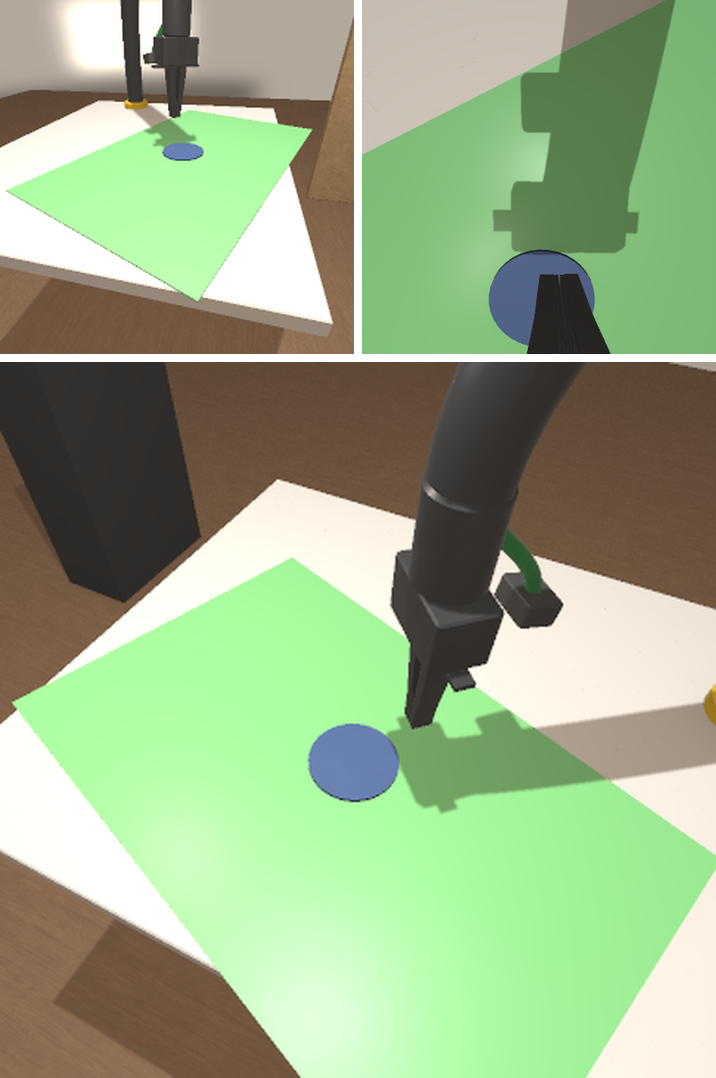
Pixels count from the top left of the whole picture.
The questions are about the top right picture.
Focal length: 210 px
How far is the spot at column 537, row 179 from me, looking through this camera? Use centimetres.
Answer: Approx. 18.6 centimetres
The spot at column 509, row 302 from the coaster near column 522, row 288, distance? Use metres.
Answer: Approx. 0.019 metres
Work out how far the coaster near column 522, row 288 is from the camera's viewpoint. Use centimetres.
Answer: Approx. 19.8 centimetres
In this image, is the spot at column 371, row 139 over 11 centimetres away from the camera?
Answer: Yes
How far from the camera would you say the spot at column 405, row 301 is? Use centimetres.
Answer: Approx. 21.1 centimetres
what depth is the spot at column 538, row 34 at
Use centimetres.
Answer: Approx. 17.1 centimetres
